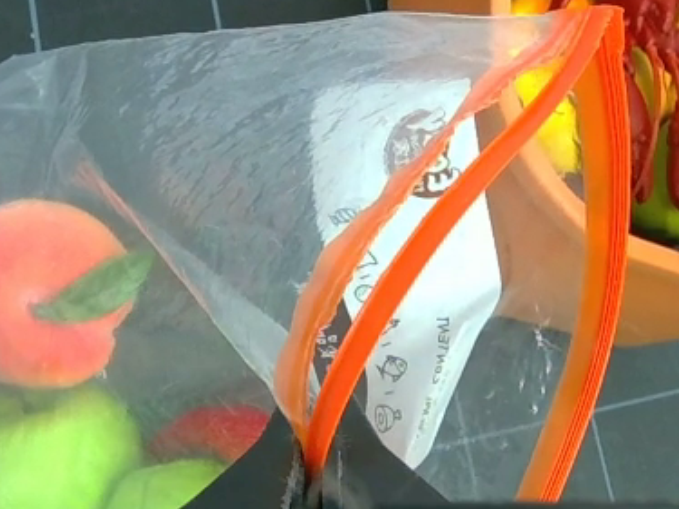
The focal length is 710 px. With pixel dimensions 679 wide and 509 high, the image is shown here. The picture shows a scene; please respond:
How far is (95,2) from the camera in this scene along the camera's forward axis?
41.0cm

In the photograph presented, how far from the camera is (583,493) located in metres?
0.449

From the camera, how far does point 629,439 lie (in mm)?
478

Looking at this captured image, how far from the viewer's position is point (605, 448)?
467 mm

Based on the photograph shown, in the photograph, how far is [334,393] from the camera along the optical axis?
107mm

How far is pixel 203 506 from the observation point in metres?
0.086

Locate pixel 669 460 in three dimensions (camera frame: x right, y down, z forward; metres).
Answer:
(0.232, 0.145, 0.488)

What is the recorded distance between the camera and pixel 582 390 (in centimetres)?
18.7

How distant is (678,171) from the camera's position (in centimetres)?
42.5

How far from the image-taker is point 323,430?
107 millimetres
